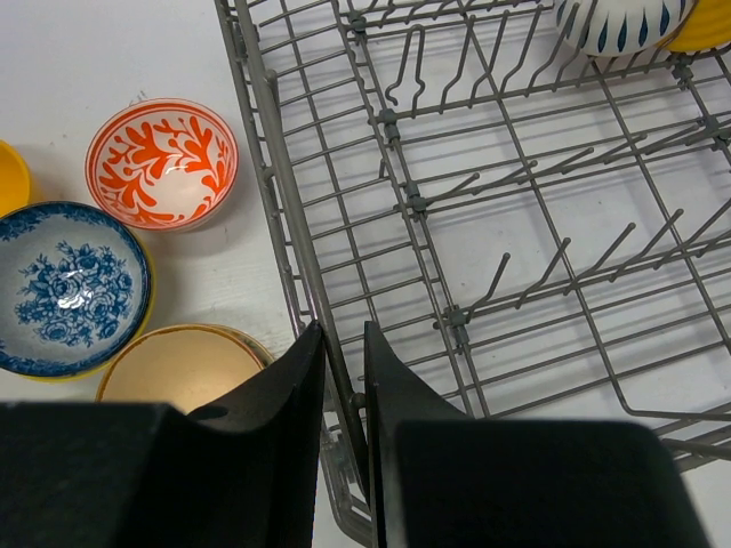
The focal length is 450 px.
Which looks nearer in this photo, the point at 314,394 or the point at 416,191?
the point at 314,394

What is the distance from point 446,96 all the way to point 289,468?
0.421 metres

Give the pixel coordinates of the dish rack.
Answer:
[271, 174]

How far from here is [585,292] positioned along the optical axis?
0.400 meters

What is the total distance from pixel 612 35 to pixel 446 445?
0.440m

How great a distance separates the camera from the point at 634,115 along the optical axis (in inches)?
17.79

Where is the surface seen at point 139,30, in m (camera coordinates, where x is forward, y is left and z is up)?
(0.442, 0.224, 0.247)

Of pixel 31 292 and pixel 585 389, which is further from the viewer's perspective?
pixel 585 389

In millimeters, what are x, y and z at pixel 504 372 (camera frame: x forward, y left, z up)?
(375, -118, -81)

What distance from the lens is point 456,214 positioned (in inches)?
16.20

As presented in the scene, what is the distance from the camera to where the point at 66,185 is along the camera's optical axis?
39.0 centimetres

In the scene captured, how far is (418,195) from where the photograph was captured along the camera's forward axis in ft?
1.294

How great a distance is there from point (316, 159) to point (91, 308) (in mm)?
223

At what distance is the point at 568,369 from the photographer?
0.380 metres

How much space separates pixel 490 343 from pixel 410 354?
0.071 m

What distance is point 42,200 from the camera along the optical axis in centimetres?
35.7

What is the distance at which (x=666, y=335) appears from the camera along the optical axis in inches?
15.56

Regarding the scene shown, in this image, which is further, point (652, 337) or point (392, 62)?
point (392, 62)
